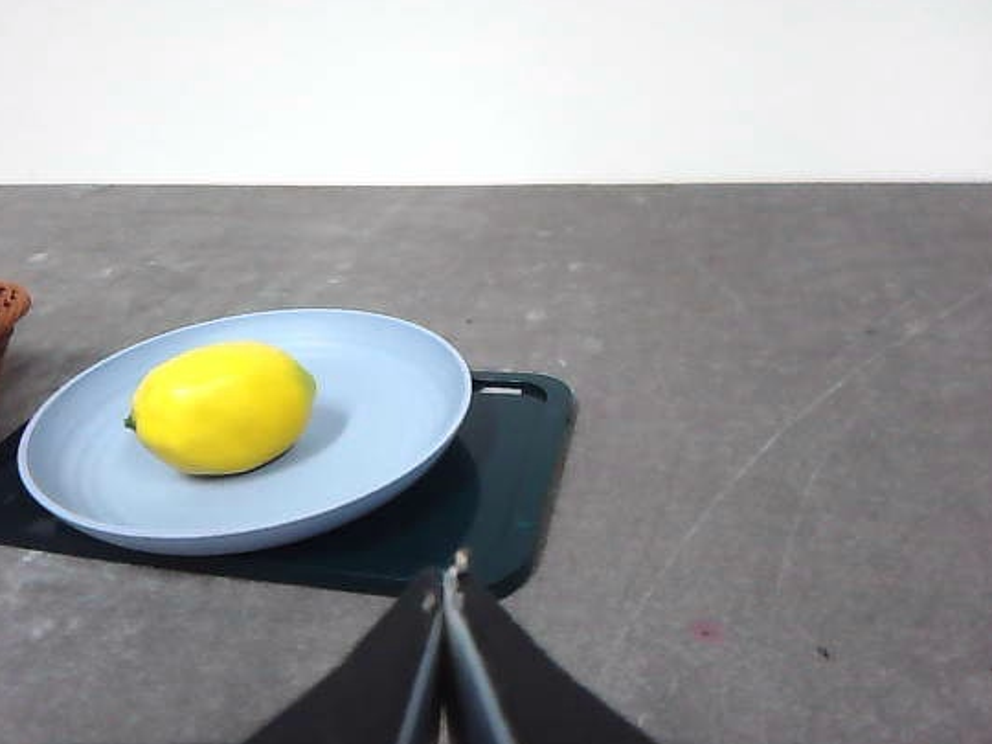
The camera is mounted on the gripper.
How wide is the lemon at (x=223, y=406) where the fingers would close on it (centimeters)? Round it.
7
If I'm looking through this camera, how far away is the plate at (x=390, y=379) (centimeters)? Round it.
42
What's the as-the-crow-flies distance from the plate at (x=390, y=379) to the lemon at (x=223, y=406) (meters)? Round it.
0.10
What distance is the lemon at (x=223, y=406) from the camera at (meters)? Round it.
0.34
